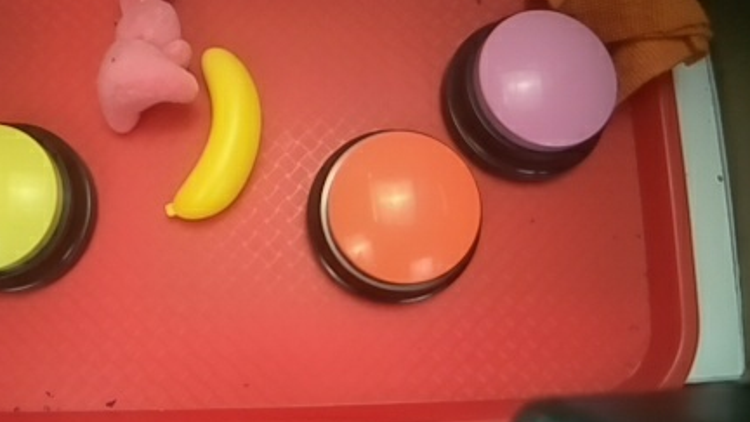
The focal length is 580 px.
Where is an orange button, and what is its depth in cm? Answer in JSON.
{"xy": [394, 209], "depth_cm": 26.2}
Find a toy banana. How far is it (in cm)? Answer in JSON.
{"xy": [219, 132], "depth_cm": 28.0}
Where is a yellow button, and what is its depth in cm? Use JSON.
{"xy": [2, 202], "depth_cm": 26.2}
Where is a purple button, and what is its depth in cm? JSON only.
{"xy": [539, 85], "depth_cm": 26.6}
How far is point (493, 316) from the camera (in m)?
0.293
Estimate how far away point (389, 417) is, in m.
0.278
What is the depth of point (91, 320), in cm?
28.9
